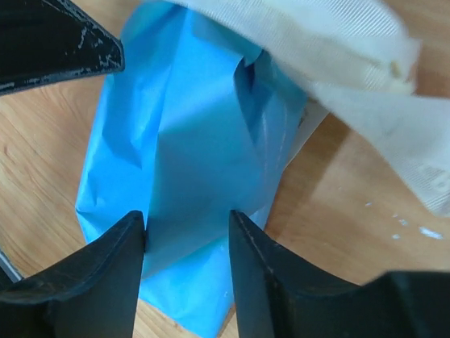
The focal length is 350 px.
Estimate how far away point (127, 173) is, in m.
0.17
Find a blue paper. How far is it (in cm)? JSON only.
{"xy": [202, 106], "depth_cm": 11.2}
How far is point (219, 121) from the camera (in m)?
0.12
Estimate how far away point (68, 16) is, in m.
0.13
